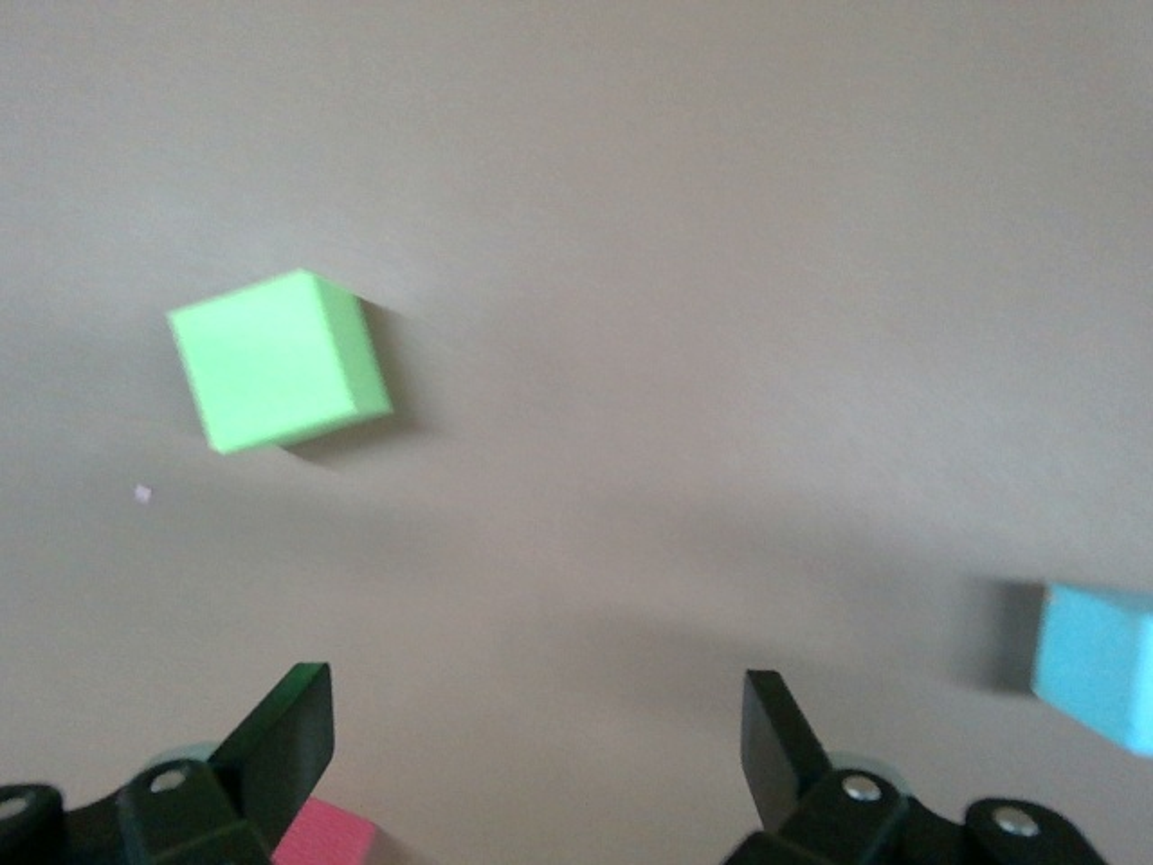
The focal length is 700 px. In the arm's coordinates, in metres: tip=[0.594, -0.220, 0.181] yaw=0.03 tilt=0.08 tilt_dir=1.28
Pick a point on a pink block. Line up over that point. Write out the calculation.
Pink block: at (326, 837)
Where the gripper would land: (553, 558)
Offset right in the image ≈ -0.113 m
Offset up in the image ≈ -0.130 m
Image right, in the arm's axes = (cos(yaw), sin(yaw)) = (cos(0.03), sin(0.03)) = (1.000, 0.030)
Image up, in the arm's axes = (-sin(yaw), cos(yaw)) = (-0.030, 1.000)
Move = offset right × image right + offset up × image up = -0.113 × (1.000, 0.030) + (-0.130) × (-0.030, 1.000) = (-0.109, -0.133) m
Goal = tip + move = (0.594, -0.220) + (-0.109, -0.133) = (0.485, -0.353) m
Distance to move = √((-0.109)² + (-0.133)²) = 0.172 m
Lined up to begin with (within 0.02 m)? 0.172 ≥ 0.02, so no
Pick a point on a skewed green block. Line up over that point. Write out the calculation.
Skewed green block: at (278, 359)
Where the gripper would land: (553, 558)
Offset right in the image ≈ -0.110 m
Offset up in the image ≈ 0.096 m
Image right, in the arm's axes = (cos(yaw), sin(yaw)) = (cos(0.03), sin(0.03)) = (1.000, 0.030)
Image up, in the arm's axes = (-sin(yaw), cos(yaw)) = (-0.030, 1.000)
Move = offset right × image right + offset up × image up = -0.110 × (1.000, 0.030) + 0.096 × (-0.030, 1.000) = (-0.113, 0.093) m
Goal = tip + move = (0.594, -0.220) + (-0.113, 0.093) = (0.481, -0.127) m
Distance to move = √((-0.113)² + 0.093²) = 0.146 m
Lined up to begin with (within 0.02 m)? 0.146 ≥ 0.02, so no
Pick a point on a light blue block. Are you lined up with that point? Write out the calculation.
Light blue block: at (1094, 653)
Where the gripper would land: (553, 558)
Offset right in the image ≈ 0.252 m
Offset up in the image ≈ -0.045 m
Image right, in the arm's axes = (cos(yaw), sin(yaw)) = (cos(0.03), sin(0.03)) = (1.000, 0.030)
Image up, in the arm's axes = (-sin(yaw), cos(yaw)) = (-0.030, 1.000)
Move = offset right × image right + offset up × image up = 0.252 × (1.000, 0.030) + (-0.045) × (-0.030, 1.000) = (0.253, -0.037) m
Goal = tip + move = (0.594, -0.220) + (0.253, -0.037) = (0.847, -0.257) m
Distance to move = √(0.253² + (-0.037)²) = 0.256 m
Lined up (within 0.02 m)? 0.256 ≥ 0.02, so no
